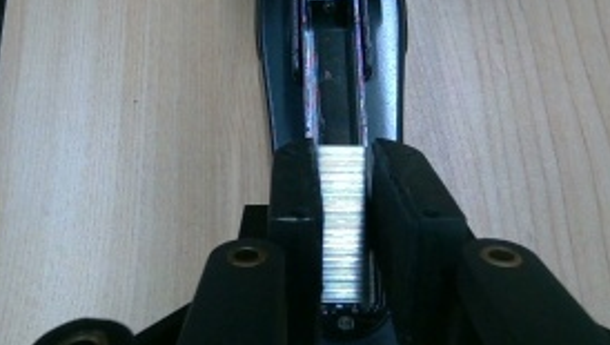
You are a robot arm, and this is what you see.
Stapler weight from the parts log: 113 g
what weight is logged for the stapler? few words 113 g
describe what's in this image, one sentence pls Two black gripper fingers are around a strip of silver staples in an open dark stapler on a light wood-grain surface.
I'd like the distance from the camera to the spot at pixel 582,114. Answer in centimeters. Around 16.5 centimeters
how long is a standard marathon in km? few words About 42.2 km
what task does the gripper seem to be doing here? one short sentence It seems to be loading a strip of staples into a stapler.
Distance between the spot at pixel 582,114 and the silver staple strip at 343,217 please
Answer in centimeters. Around 11.3 centimeters
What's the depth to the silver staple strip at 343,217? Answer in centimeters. Around 9.9 centimeters
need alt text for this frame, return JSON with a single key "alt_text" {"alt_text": "Black robot gripper fingers around a strip of silver staples in an open stapler on a wood-grain tabletop"}
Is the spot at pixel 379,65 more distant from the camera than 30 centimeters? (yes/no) No
